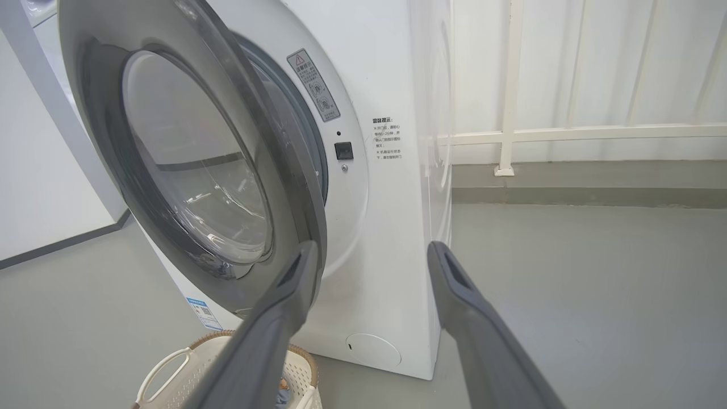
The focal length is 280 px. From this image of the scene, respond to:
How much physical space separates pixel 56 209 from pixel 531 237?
2.059 meters

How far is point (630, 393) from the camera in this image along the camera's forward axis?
43.9 centimetres

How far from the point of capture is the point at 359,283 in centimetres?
42.7

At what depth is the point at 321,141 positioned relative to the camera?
1.147 feet

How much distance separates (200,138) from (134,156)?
129mm

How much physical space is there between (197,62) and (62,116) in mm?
1629

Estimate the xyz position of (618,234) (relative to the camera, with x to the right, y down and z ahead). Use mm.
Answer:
(758, 88, 799)

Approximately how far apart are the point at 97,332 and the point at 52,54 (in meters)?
0.756

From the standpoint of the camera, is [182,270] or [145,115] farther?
[182,270]

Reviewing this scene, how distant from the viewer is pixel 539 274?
715 mm

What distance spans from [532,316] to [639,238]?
1.522 feet

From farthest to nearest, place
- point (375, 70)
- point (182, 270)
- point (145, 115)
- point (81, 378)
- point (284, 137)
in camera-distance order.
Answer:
point (81, 378)
point (182, 270)
point (145, 115)
point (375, 70)
point (284, 137)

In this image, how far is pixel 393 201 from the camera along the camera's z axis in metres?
0.338

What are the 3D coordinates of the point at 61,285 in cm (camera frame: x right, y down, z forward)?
(-117.2, 31.7, 104.9)

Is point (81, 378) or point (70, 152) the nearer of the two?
point (81, 378)

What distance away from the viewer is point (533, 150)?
3.640 feet

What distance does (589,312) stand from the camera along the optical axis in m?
0.589

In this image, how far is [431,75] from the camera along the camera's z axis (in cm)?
33.6

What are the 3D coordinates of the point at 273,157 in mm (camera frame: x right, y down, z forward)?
(-67, -36, 213)

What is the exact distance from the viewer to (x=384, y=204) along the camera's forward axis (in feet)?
1.130

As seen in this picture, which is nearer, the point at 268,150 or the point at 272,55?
the point at 268,150

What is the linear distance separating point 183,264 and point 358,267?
0.323m

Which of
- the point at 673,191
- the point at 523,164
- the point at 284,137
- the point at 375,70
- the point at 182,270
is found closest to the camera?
the point at 284,137
